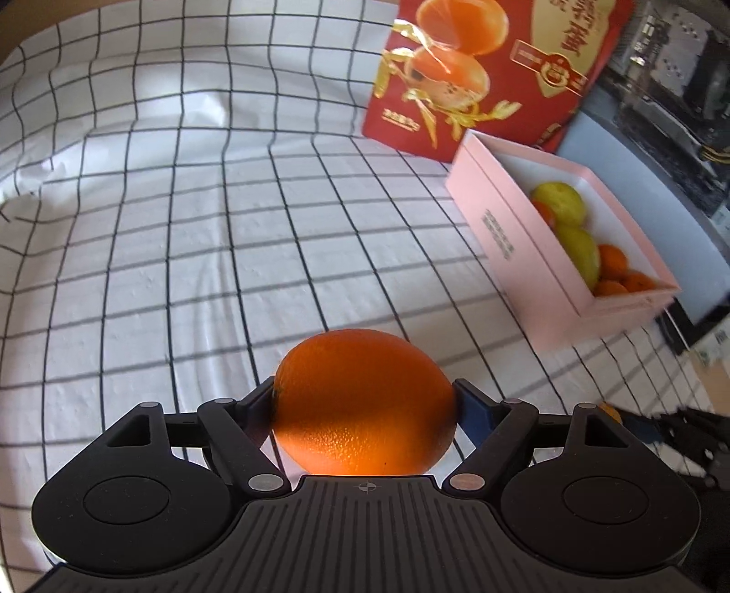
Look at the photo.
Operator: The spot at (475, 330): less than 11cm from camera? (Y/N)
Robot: N
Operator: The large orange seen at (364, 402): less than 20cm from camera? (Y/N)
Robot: Y
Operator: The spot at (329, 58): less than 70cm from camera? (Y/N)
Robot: Y
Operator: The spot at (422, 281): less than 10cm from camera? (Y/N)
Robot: N
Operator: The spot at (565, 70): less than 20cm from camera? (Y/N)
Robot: N
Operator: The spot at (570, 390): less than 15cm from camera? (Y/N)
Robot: N
